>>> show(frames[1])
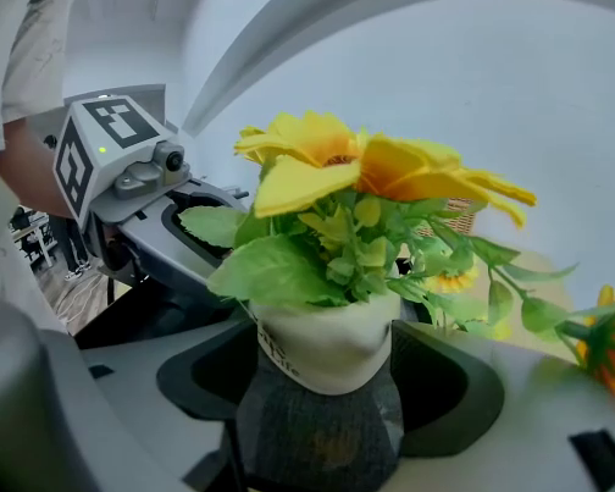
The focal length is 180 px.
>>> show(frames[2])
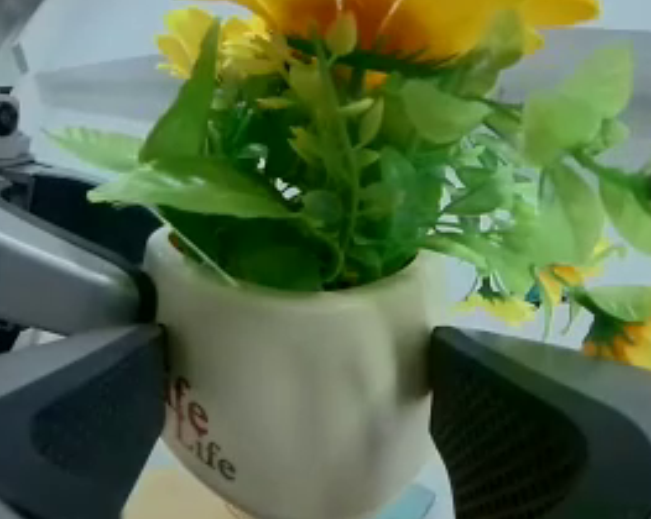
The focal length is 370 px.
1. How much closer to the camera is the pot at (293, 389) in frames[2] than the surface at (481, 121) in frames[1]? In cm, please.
14.7 cm.
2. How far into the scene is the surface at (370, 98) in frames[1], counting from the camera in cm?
39.7 cm.
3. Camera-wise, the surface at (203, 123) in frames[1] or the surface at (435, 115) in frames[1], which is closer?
The surface at (435, 115) in frames[1].
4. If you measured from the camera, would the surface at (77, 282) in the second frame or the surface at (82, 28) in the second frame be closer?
The surface at (77, 282) in the second frame.
